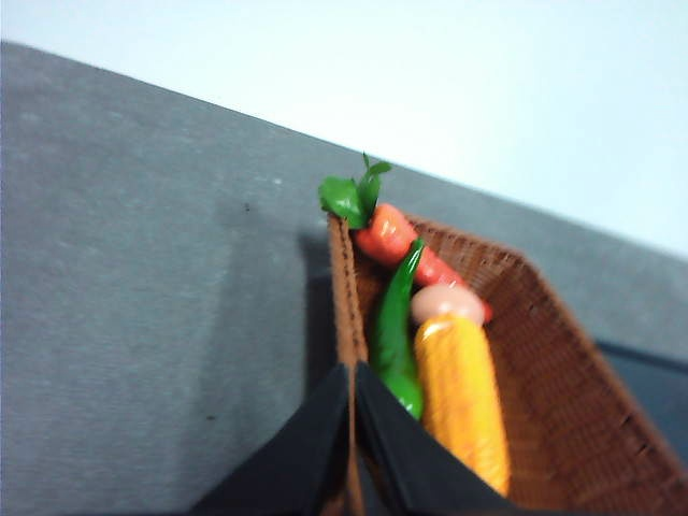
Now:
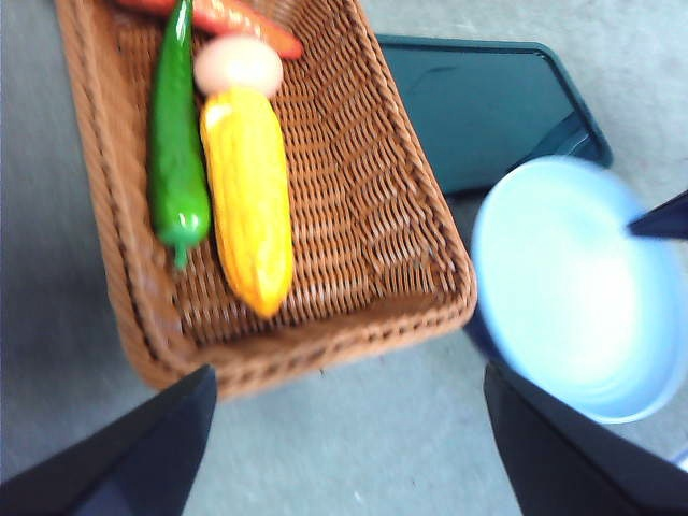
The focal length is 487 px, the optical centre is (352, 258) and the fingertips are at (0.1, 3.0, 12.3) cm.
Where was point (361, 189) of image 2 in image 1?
[560, 440]
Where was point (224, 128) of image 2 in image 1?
[441, 337]
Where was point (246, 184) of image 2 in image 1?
[463, 383]
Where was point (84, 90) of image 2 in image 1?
[345, 281]
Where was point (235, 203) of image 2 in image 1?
[452, 396]
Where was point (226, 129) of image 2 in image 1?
[443, 338]
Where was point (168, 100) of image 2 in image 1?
[391, 314]
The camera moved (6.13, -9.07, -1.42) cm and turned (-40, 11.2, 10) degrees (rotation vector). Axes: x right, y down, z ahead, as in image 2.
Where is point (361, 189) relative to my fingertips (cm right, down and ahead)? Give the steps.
Match in image 1: (560, 440)
Lens distortion: small
With the camera's turn undone = (560, 440) rotated by (40, -11.2, -10) degrees = (451, 56)
Disparity in y = 56 - 189 = -133 px
Pixels from centre = 56 - 258 = -202 px
Depth = (focal length × move down - pixels from centre × move ahead) / disparity = (487 × (-9.07) - (-202) × (-1.42)) / (-133) = (-4417.09 - 286.84) / (-133) = -4703.93 / (-133) = 35.4 cm
Right of the camera = (x - centre x) × depth / focal length = (361 - 352) × 35.4 / 487 = 0.7 cm
Down from the camera = (y - centre y) × depth / focal length = (189 - 258) × 35.4 / 487 = -5.0 cm
Offset = (right, down, depth) - fingertips = (0.7, -5.0, 35.4) - (0.1, 3.0, 12.3) = (0.6, -8.0, 23.1) cm
If I closed now, would that point be between the fingertips? no
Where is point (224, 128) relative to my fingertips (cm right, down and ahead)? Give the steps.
Match in image 1: (441, 337)
Lens distortion: small
With the camera's turn undone = (441, 337) rotated by (40, -11.2, -10) degrees = (328, -41)
Disparity in y = -41 - 128 = -169 px
Pixels from centre = -41 - 258 = -299 px
Depth = (focal length × move down - pixels from centre × move ahead) / disparity = (487 × (-9.07) - (-299) × (-1.42)) / (-169) = (-4417.09 - 424.58) / (-169) = -4841.67 / (-169) = 28.6 cm
Right of the camera = (x - centre x) × depth / focal length = (224 - 352) × 28.6 / 487 = -7.5 cm
Down from the camera = (y - centre y) × depth / focal length = (128 - 258) × 28.6 / 487 = -7.6 cm
Offset = (right, down, depth) - fingertips = (-7.5, -7.6, 28.6) - (0.1, 3.0, 12.3) = (-7.6, -10.6, 16.3) cm
If I closed now, would that point be between the fingertips? no
